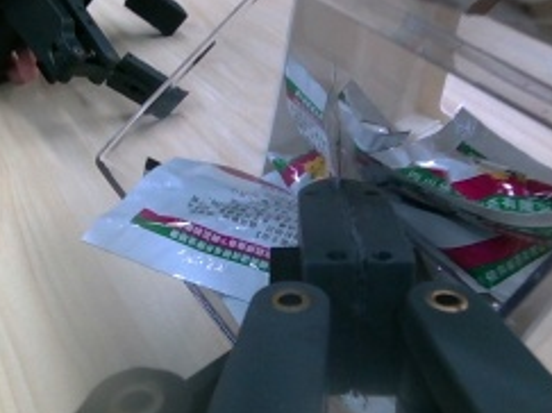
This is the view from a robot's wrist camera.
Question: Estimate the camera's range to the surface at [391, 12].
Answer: Roughly 11.5cm

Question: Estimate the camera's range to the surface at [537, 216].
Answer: Roughly 13.1cm

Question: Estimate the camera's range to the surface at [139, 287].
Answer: Roughly 22.8cm

